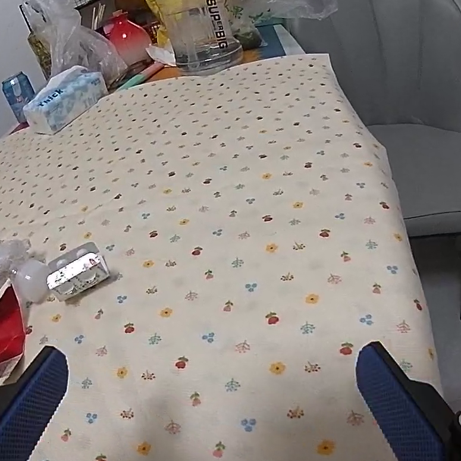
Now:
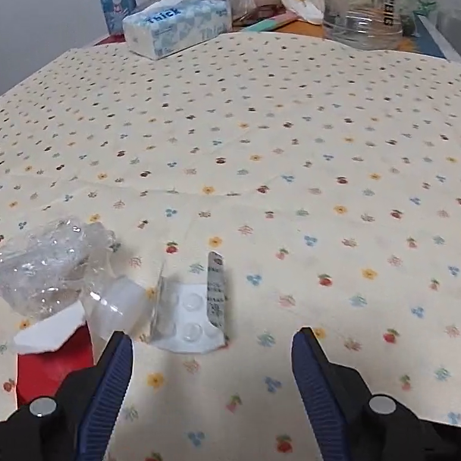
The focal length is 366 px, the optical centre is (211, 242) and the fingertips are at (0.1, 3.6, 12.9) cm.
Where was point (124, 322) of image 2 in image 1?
[32, 284]
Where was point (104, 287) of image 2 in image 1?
[21, 266]
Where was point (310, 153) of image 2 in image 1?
[152, 164]
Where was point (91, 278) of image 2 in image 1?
[14, 264]
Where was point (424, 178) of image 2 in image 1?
[235, 152]
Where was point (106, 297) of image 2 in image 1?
[22, 271]
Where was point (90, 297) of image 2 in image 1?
[10, 274]
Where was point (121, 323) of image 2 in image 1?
[30, 285]
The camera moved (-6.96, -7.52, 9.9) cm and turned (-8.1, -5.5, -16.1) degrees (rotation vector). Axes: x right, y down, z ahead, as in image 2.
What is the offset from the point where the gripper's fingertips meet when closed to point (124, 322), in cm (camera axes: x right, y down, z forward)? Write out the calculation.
Same point in image 1: (32, 284)
Lens distortion: significant, but it mostly cancels in the depth
With the camera's turn undone = (32, 284) rotated by (8.1, 5.5, 16.1) degrees = (76, 188)
Shift in y = 188 - 322 = -134 px
Pixels from centre = 188 - 242 = -54 px
Depth = (focal length * move down - pixels from centre * move ahead) / shift = (366 * (-7.52) - (-54) * 9.9) / (-134) = (-2752.32 - (-534.6)) / (-134) = -2217.72 / (-134) = 16.6 cm
Right of the camera ~ -4.1 cm
Down from the camera ~ 3.8 cm
From the fingertips = (right, down, depth) - fingertips = (-4.1, 3.8, 16.6) - (0.1, 3.6, 12.9) = (-4.2, 0.2, 3.7) cm
If I closed now, would that point be between the fingertips? no
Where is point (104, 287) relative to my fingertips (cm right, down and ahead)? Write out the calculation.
Same point in image 1: (21, 266)
Lens distortion: significant, but it mostly cancels in the depth
With the camera's turn undone = (21, 266) rotated by (8.1, 5.5, 16.1) degrees = (69, 168)
Shift in y = 168 - 287 = -119 px
Pixels from centre = 168 - 242 = -74 px
Depth = (focal length * move down - pixels from centre * move ahead) / shift = (366 * (-7.52) - (-74) * 9.9) / (-119) = (-2752.32 - (-732.6)) / (-119) = -2019.72 / (-119) = 17.0 cm
Right of the camera ~ -5.1 cm
Down from the camera ~ 2.2 cm
From the fingertips = (right, down, depth) - fingertips = (-5.1, 2.2, 17.0) - (0.1, 3.6, 12.9) = (-5.2, -1.4, 4.1) cm
If I closed now, would that point be between the fingertips? no
